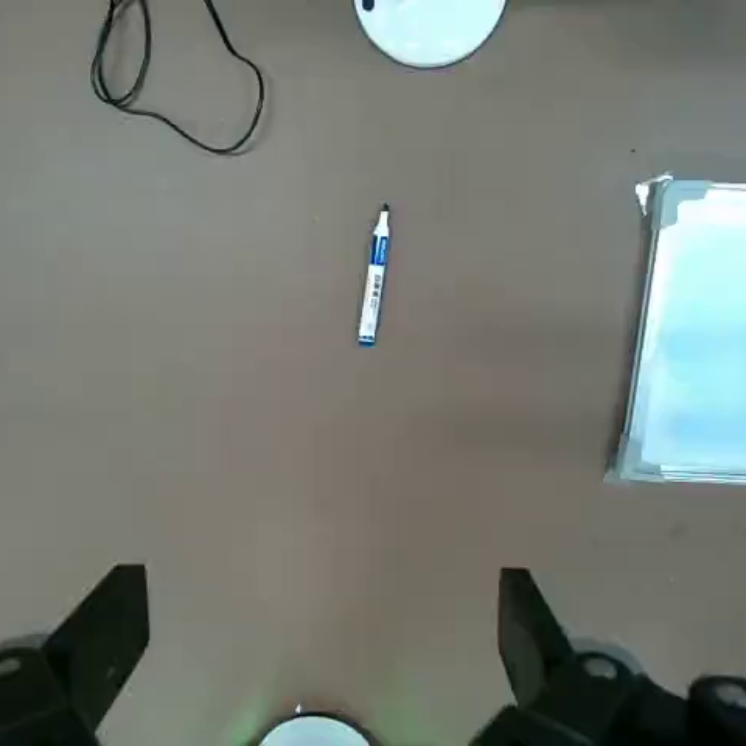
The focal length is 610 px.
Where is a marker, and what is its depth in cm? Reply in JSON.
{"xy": [375, 296], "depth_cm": 58.9}
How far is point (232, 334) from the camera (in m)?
0.612
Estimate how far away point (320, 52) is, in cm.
55.6
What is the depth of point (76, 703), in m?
0.108
